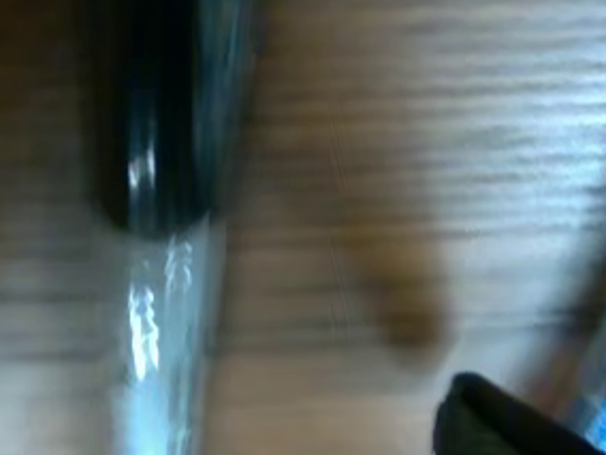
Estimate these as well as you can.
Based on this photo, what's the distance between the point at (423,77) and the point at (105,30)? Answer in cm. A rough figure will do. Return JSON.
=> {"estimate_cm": 3}
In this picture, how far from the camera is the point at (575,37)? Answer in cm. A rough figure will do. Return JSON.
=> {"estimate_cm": 7}
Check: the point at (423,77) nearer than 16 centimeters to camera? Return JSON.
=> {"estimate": true}
